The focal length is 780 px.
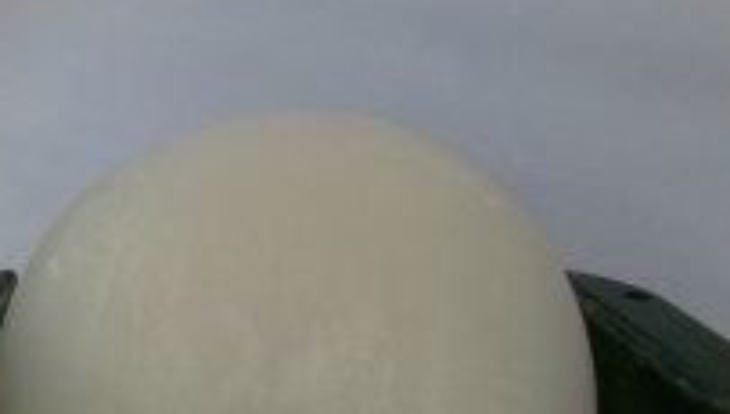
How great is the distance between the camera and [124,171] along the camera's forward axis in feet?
0.27

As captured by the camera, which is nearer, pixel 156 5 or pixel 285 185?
pixel 285 185

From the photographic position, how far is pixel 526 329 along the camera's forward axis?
3.15 inches

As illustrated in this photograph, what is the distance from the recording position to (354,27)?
6.81 inches

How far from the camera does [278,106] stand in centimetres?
16.3

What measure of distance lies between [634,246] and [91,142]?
10.6cm

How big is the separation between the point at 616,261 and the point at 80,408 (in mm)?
105

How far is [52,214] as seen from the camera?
0.490 ft

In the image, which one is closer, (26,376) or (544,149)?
(26,376)

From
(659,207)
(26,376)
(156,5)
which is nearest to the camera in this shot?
(26,376)

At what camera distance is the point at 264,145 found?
0.08 m

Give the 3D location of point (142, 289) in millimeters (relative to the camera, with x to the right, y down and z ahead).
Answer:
(-21, 8, 72)

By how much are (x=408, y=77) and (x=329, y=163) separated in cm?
8.8

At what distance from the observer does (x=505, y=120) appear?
16.2cm

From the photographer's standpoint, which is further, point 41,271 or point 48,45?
point 48,45

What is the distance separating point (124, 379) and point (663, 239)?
110 millimetres

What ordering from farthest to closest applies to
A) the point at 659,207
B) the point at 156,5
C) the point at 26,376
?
the point at 156,5 > the point at 659,207 > the point at 26,376

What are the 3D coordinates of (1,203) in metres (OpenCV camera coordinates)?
(-0.074, -0.001, 0.150)

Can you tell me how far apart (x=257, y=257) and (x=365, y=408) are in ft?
0.06

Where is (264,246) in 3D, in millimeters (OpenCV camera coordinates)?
(-10, 4, 75)

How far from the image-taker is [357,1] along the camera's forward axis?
0.580ft

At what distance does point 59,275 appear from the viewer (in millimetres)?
75
